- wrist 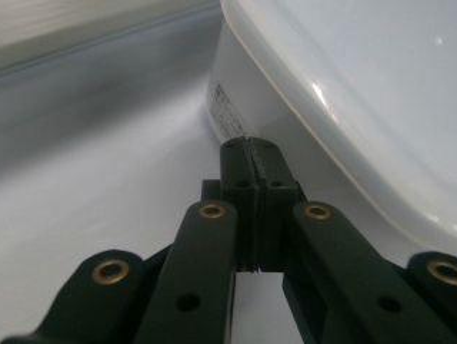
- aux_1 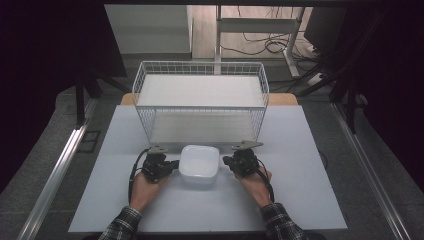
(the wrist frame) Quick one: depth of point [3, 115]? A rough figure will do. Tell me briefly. 0.12 metres or so.
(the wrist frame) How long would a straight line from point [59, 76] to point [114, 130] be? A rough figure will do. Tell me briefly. About 0.04 metres apart.
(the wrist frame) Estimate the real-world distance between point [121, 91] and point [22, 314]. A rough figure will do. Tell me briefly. It's about 0.09 metres.
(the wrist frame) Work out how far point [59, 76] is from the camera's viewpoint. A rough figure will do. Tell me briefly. 0.13 metres.
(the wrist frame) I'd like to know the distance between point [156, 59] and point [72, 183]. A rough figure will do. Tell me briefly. Just about 0.07 metres.
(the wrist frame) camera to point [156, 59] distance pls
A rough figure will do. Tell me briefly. Around 0.15 metres.
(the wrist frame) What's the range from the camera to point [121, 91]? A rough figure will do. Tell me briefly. Around 0.14 metres.
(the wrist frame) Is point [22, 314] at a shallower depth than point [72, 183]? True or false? true
